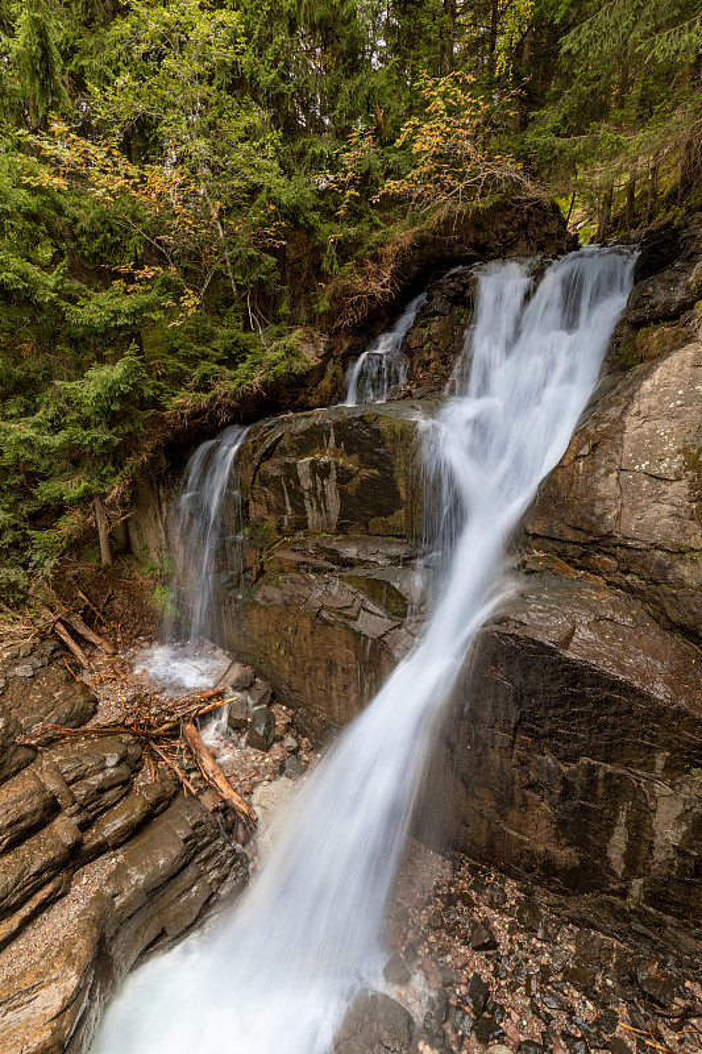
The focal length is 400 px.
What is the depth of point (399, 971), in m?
3.34
